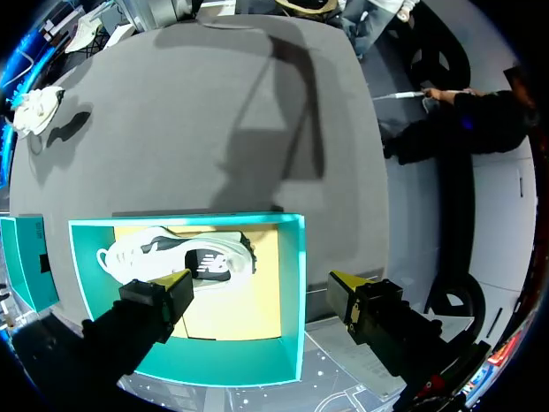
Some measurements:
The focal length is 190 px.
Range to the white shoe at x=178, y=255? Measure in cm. 22.8 cm.
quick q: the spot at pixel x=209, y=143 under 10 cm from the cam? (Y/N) N.
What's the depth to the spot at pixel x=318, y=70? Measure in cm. 37.8 cm.
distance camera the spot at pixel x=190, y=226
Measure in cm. 32.4 cm.
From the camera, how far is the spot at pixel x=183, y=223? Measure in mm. 196 mm.
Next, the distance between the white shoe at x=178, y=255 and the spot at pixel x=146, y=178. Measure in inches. 7.8 in.
